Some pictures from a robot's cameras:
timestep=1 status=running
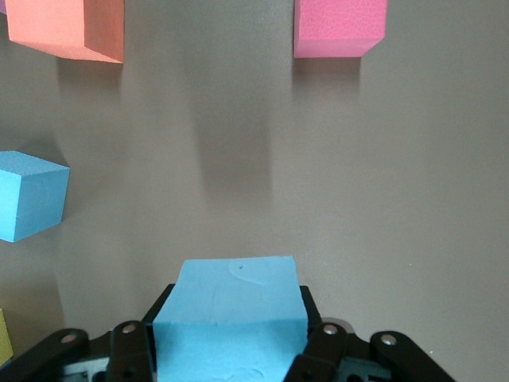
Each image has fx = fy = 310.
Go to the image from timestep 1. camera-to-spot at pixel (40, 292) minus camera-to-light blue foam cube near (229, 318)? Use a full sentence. The spot at pixel (40, 292) is farther from the camera than the light blue foam cube near (229, 318) by 22.0 cm.
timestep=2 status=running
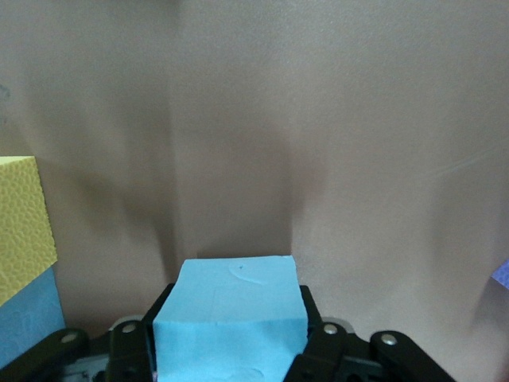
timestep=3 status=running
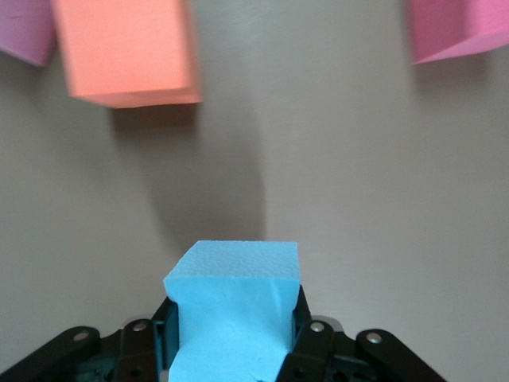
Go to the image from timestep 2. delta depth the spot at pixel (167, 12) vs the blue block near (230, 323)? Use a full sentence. Taking the blue block near (230, 323) as the reference, the spot at pixel (167, 12) is farther away by 2.5 cm.
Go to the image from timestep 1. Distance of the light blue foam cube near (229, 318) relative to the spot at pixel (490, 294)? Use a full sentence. Measured in 3D, the distance from the spot at pixel (490, 294) to the light blue foam cube near (229, 318) is 31.1 cm.
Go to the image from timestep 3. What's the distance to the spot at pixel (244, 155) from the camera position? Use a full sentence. The camera's distance to the spot at pixel (244, 155) comes out to 22.7 cm.
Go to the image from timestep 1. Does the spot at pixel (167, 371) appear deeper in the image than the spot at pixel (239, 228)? no
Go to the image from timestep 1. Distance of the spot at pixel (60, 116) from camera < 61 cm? yes
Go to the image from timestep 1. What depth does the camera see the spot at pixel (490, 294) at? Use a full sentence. The spot at pixel (490, 294) appears at a camera distance of 30.5 cm.
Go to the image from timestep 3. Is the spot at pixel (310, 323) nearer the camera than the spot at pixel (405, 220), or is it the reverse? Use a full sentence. The spot at pixel (310, 323) and the spot at pixel (405, 220) differ in depth, and the closer of them is the spot at pixel (310, 323).
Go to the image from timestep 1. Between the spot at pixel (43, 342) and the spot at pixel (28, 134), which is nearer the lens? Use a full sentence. Comparing the spot at pixel (28, 134) and the spot at pixel (43, 342), the smaller distance from the camera belongs to the spot at pixel (43, 342).
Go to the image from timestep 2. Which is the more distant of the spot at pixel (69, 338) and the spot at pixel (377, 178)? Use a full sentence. Measured from the camera, the farther of the spot at pixel (69, 338) and the spot at pixel (377, 178) is the spot at pixel (377, 178).
